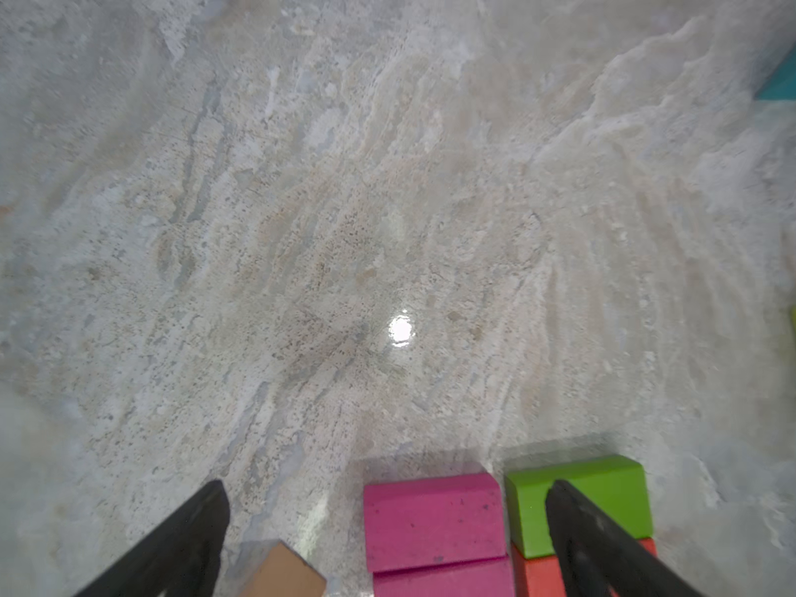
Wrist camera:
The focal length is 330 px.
**Question:** Tell me whether the jaws would still fall short of the magenta matte brick located at (431, 521) once pushed 4 centimetres along their axis. Write 1 for yes and 0 for no.
**Answer:** 0

**Question:** Along the approach vector, what's the offset from the TCP to the green brick located at (610, 479)? (Unit: cm)
**Answer:** Roughly 3.7 centimetres.

**Question:** To aim the TCP right at the magenta matte brick located at (431, 521), is that up or down in the image?
**Answer:** Move down in the image.

**Question:** Tell me the sideways distance I'd have to cover to line up with the magenta matte brick located at (431, 521). (Unit: cm)
**Answer:** Maybe 1.8 centimetres right.

**Question:** Is the pointing axis of your fingers within 5 centimetres of the green brick located at (610, 479)? Write 1 for yes and 0 for no.
**Answer:** 0

